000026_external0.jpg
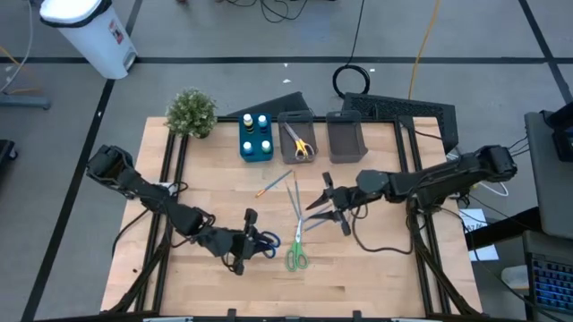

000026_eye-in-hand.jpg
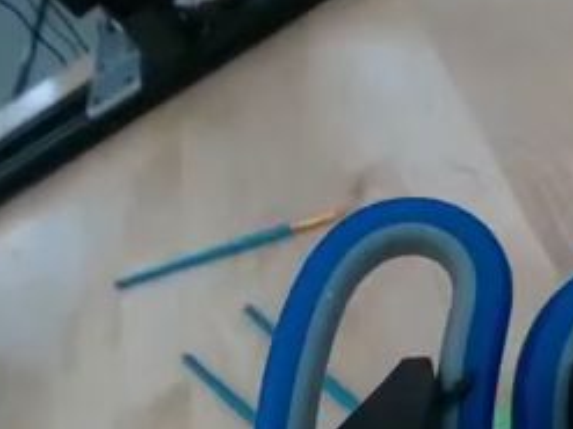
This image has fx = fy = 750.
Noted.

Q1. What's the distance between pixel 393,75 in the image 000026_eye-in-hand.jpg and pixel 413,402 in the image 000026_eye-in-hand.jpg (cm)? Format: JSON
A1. {"estimate_cm": 39.0}

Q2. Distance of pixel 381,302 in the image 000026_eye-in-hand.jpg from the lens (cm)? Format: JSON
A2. {"estimate_cm": 34.5}

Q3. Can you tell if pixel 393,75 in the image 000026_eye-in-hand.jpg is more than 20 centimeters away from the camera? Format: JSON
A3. {"estimate": true}

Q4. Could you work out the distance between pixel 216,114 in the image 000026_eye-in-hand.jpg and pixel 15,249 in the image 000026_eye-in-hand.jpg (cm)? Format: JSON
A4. {"estimate_cm": 18.1}

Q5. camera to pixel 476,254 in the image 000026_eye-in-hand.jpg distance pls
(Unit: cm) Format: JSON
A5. {"estimate_cm": 10.1}

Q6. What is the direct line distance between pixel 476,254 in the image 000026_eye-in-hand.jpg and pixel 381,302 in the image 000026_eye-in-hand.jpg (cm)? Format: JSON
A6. {"estimate_cm": 24.7}

